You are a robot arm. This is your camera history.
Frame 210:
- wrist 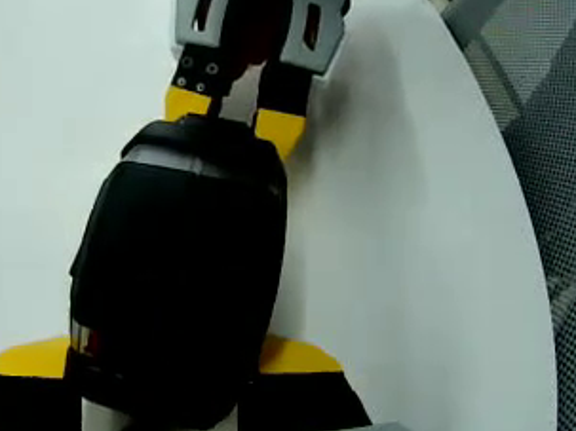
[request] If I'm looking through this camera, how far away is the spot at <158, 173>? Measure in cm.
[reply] 7.5 cm
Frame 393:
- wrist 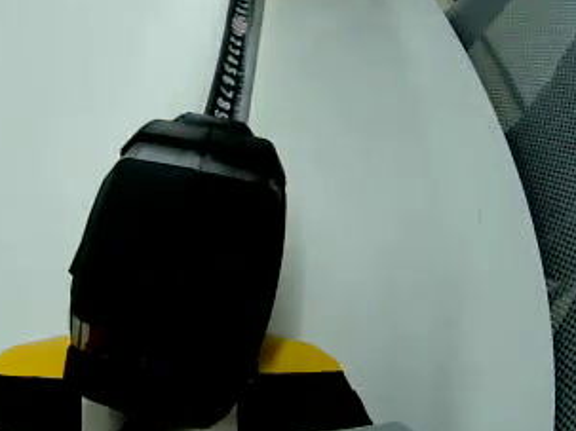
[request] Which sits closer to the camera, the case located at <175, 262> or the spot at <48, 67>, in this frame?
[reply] the case located at <175, 262>
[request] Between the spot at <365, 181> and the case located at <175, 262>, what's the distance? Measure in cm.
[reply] 15.9 cm
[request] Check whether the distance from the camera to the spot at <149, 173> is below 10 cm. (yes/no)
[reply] yes
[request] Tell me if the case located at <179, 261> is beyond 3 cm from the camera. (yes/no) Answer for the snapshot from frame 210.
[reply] yes
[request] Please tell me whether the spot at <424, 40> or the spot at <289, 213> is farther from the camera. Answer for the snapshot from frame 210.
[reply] the spot at <424, 40>
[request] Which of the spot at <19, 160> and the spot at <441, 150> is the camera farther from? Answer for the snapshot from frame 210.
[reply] the spot at <441, 150>
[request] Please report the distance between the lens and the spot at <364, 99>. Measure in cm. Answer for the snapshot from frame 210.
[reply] 25.7 cm
